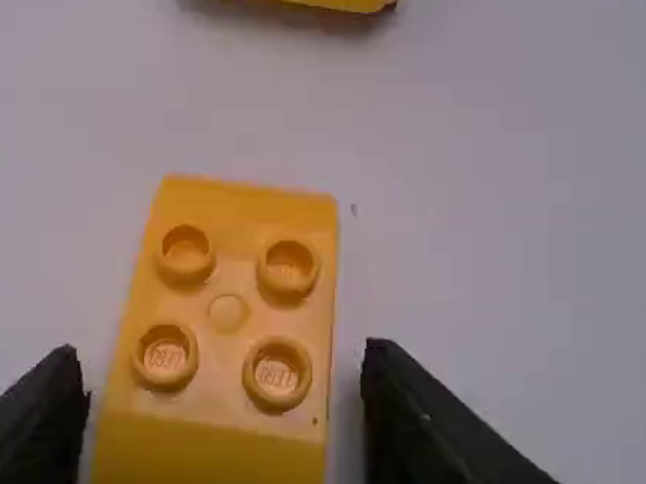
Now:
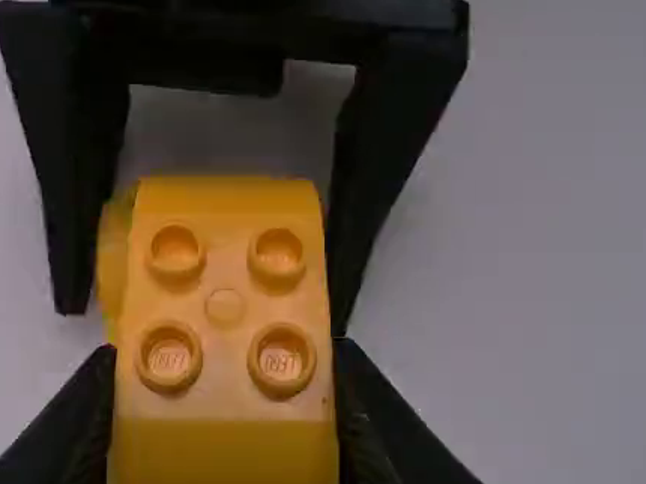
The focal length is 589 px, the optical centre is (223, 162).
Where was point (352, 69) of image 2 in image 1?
out of view
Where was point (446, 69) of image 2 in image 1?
moved
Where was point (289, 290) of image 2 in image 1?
moved
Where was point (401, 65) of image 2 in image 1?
out of view
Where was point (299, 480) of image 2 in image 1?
moved
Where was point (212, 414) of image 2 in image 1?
moved
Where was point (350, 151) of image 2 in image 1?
moved
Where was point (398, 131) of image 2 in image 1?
moved
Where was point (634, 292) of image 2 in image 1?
out of view
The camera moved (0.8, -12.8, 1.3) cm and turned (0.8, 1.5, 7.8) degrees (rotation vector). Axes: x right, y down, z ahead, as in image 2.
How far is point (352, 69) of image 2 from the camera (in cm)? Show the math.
Match in image 1: out of view, so can't triangulate
Depth by eye ≈ 22.3 cm
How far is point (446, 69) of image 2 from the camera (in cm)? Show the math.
Match in image 1: it moved, so can't triangulate
Depth by eye ≈ 12.9 cm
